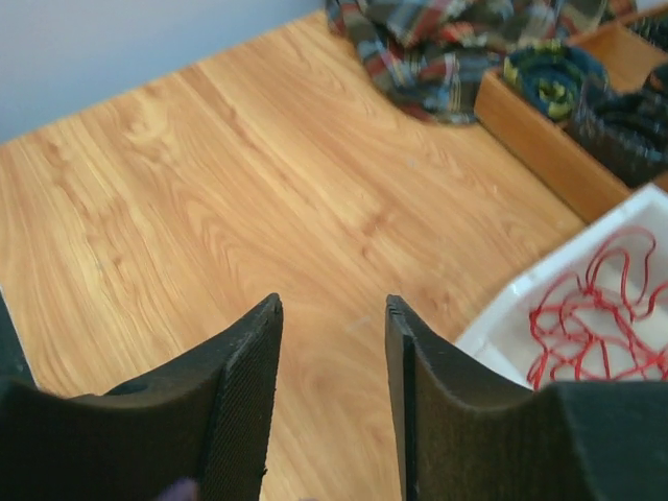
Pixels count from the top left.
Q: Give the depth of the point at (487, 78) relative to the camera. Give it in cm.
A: around 41.1 cm
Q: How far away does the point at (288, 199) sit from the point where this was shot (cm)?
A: around 41.4 cm
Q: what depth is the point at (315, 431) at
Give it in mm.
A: around 301 mm
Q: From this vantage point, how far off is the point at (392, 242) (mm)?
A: around 383 mm
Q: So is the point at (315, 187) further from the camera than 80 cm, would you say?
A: no
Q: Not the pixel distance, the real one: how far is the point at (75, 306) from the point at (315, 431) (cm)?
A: around 21.8 cm
